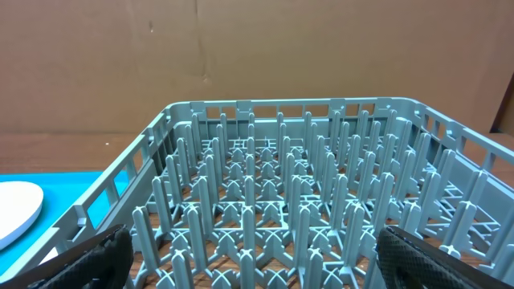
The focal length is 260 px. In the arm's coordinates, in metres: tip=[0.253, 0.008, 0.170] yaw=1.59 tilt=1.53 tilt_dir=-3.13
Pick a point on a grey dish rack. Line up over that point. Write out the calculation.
Grey dish rack: pixel (366, 172)
Where the gripper would land: below the image
Offset right in the image ≈ 0.147 m
Offset up in the image ≈ 0.227 m
Image right, in the arm's axes = (cos(yaw), sin(yaw)) = (cos(1.59), sin(1.59)) = (-0.019, 1.000)
Image up, in the arm's axes = (-sin(yaw), cos(yaw)) = (-1.000, -0.019)
Move = offset right × image right + offset up × image up = 0.147 × (-0.019, 1.000) + 0.227 × (-1.000, -0.019) = (-0.230, 0.143) m
New position = tip + move = (0.253, 0.008) + (-0.230, 0.143) = (0.023, 0.151) m
Distance to move = √((-0.230)² + 0.143²) = 0.271 m
Lined up to begin with (within 0.02 m)? 0.271 ≥ 0.02, so no
